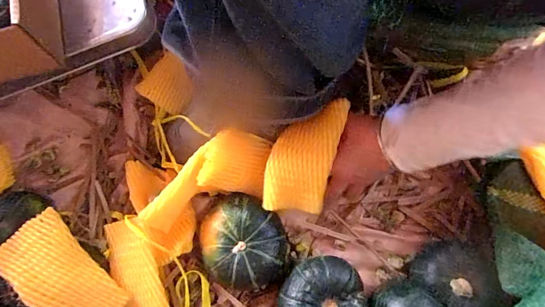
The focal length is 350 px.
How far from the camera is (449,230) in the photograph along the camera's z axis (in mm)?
461

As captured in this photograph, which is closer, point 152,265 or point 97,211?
point 152,265

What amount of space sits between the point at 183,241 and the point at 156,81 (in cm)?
21.2

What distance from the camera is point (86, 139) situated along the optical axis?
0.47 meters

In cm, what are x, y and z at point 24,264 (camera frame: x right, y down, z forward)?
(-26.0, 11.5, 35.1)

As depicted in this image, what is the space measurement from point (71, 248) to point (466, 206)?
47.7 centimetres

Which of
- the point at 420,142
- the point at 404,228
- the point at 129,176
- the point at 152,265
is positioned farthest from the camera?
the point at 404,228

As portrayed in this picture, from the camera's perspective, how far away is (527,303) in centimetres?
32.2

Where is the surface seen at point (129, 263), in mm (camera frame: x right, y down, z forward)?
(-164, 124, 393)

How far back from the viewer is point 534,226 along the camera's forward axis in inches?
15.83

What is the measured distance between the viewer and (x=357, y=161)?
47.1 centimetres

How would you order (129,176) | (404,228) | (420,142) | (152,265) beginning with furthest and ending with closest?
1. (404,228)
2. (129,176)
3. (152,265)
4. (420,142)

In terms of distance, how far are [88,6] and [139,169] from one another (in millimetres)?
215

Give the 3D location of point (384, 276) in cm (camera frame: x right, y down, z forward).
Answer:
(13.8, 15.2, 45.6)

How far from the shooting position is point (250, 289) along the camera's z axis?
0.45 m

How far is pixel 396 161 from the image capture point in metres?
0.36

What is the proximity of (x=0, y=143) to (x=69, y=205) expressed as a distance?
13.0 centimetres

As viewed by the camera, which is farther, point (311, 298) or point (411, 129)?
point (311, 298)

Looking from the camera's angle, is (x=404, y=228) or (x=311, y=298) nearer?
(x=311, y=298)

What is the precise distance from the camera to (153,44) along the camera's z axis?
50.4 cm

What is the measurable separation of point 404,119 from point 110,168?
0.37m

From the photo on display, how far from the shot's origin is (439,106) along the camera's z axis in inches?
12.96

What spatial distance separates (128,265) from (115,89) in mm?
243
